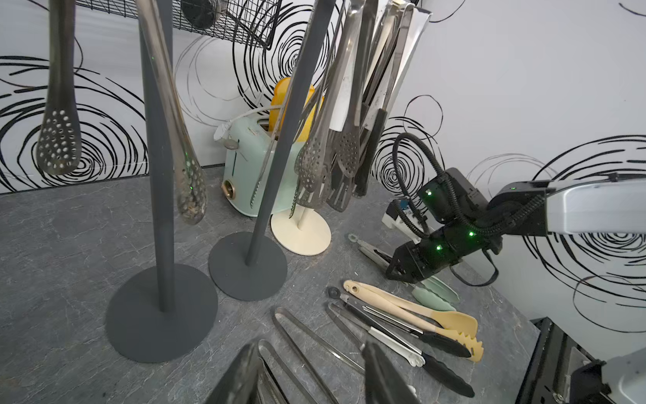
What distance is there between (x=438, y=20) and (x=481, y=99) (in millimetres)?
231

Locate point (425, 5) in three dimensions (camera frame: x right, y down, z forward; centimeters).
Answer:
(27.4, -49.2, 71.6)

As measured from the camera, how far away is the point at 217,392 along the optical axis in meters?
0.07

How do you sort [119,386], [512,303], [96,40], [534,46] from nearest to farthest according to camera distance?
[119,386] < [96,40] < [534,46] < [512,303]

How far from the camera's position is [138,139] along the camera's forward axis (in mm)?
511

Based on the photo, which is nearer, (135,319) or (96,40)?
(135,319)

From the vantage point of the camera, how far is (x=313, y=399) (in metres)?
0.35

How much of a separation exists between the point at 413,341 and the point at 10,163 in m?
0.75

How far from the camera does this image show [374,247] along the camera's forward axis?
60.3cm

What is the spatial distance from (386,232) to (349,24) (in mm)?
523

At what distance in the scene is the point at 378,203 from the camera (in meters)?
0.76

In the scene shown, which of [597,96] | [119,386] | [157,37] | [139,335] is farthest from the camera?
[597,96]

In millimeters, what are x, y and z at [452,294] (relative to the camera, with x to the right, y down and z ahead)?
(280, 189, 575)

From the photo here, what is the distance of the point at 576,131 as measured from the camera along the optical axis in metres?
0.56

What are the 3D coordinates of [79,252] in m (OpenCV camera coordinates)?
(-0.369, 0.071, 0.369)

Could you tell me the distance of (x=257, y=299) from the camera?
16.51 inches

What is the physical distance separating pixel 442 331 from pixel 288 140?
17.00 inches

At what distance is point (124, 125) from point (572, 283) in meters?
1.01

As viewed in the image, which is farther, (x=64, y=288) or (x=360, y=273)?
(x=360, y=273)

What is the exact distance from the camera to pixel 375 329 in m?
0.45

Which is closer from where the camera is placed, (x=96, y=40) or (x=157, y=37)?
(x=157, y=37)

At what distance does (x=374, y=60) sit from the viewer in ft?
1.08

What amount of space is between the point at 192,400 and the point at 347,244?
1.266ft
